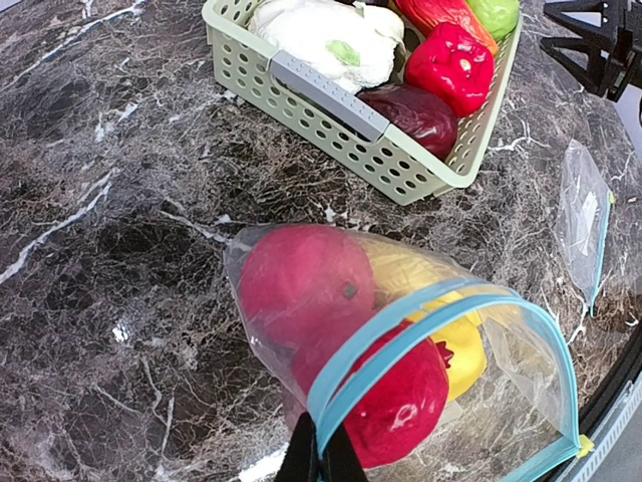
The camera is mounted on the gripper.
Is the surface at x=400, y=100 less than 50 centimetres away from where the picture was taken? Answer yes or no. yes
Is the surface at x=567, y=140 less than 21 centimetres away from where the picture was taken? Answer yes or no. no
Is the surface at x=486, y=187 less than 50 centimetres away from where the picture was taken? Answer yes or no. yes
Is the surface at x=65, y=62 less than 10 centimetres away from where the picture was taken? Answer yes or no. no
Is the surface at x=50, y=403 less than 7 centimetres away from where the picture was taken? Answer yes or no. no
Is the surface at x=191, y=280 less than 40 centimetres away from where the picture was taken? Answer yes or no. yes
